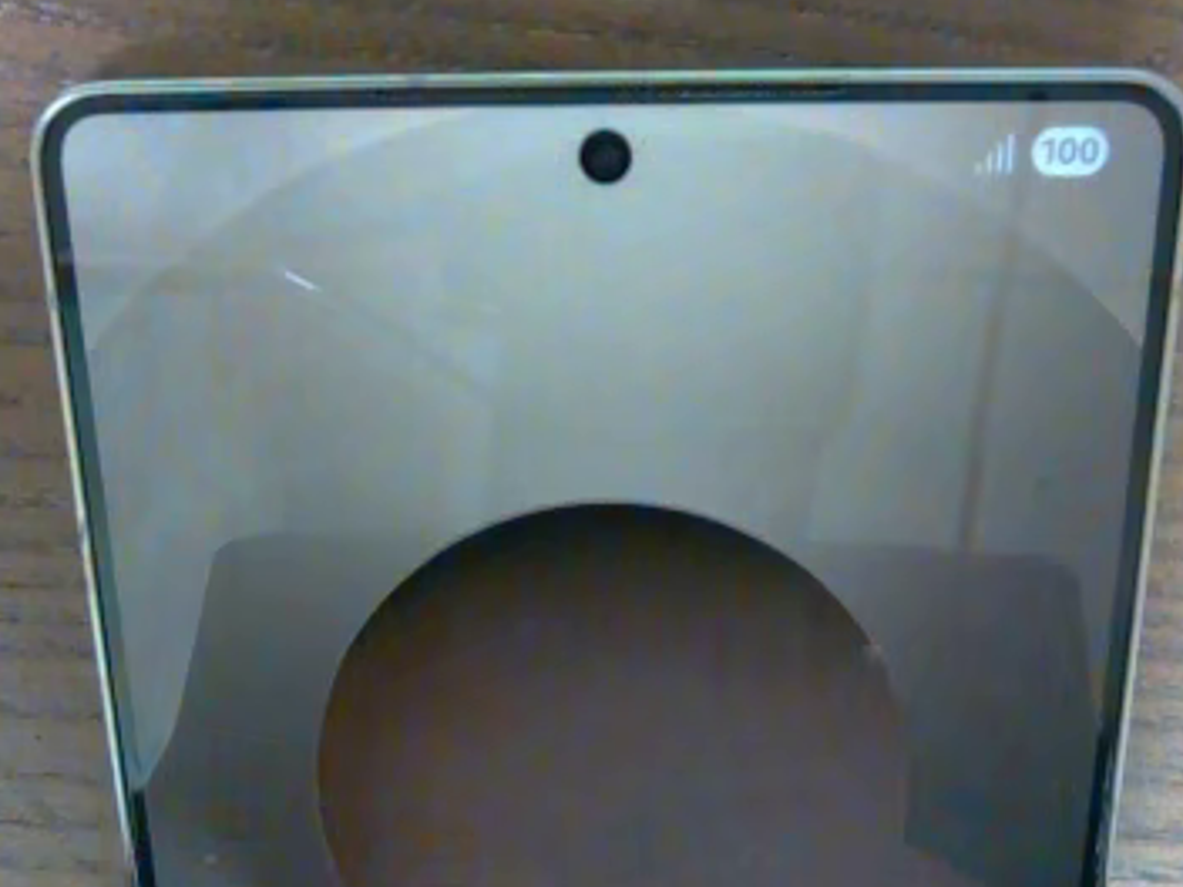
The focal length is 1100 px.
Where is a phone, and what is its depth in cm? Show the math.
Location: (620, 381)
Opposite edges: (95, 624), (1134, 624)
Span in the image = 1134 − 95 = 1039 px
Physical span ≈ 8.3 cm
Depth = focal length × physical span / span in the image = 1100 × 8.3 / 1039 = 8.8 cm
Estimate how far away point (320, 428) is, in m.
0.082
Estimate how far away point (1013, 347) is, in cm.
8.2
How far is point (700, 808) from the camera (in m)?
0.091
